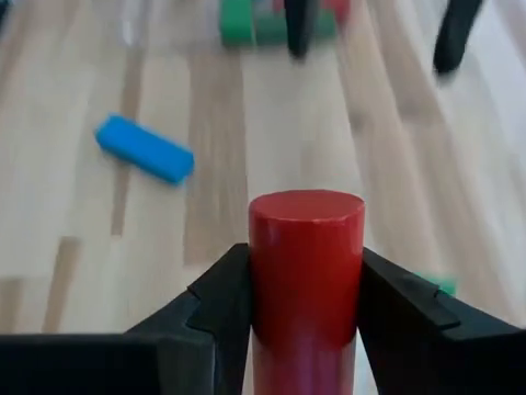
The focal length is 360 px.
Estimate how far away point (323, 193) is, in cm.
9.7
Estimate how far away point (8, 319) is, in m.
0.223
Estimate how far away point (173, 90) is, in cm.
31.0
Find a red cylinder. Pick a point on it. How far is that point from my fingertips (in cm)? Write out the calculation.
Where the fingertips would meet: at (305, 259), depth ≈ 10.9 cm
Red cylinder: at (305, 226), depth ≈ 7.6 cm
Ahead = object depth - fingertip depth = 7.6 - 10.9 = -3.3 cm
Right of the fingertips ≈ -0.3 cm
Down from the fingertips ≈ -1.3 cm
Total distance = sqrt(ahead^2 + right^2 + down^2) = sqrt((-3.3)^2 + (-0.3)^2 + (-1.3)^2) = 3.6 cm
